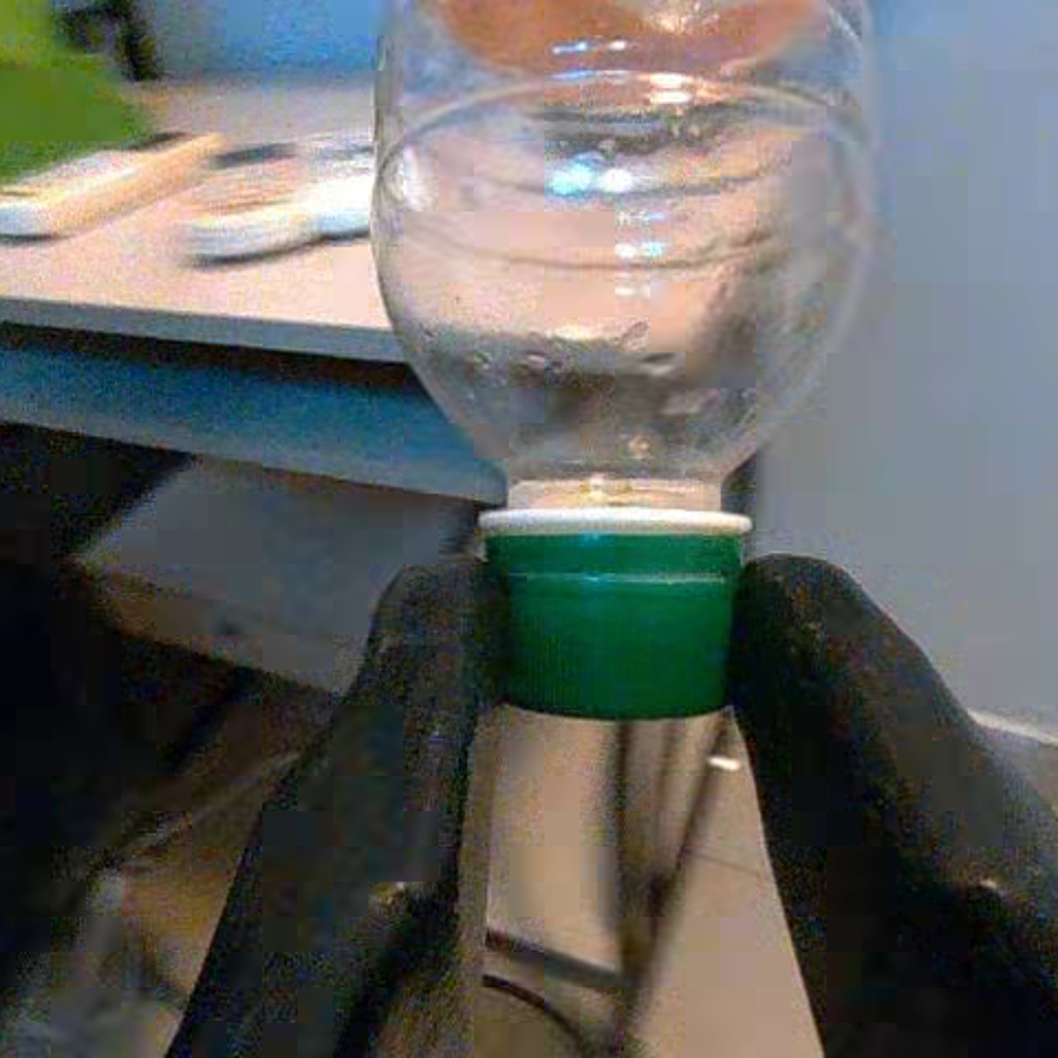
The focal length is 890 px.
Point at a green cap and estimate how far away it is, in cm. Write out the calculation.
Pixel: (620, 616)
Opposite edges: (607, 717), (614, 532)
Span in pixels = √((614 - 607)² + (717 - 532)²) = 185 px
Real span ≈ 1.9 cm
Distance = focal length × real span / span in pixels = 890 × 1.9 / 185 = 9.1 cm
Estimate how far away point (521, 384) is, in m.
0.10
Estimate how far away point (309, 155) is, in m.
0.41
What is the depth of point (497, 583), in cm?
9.3
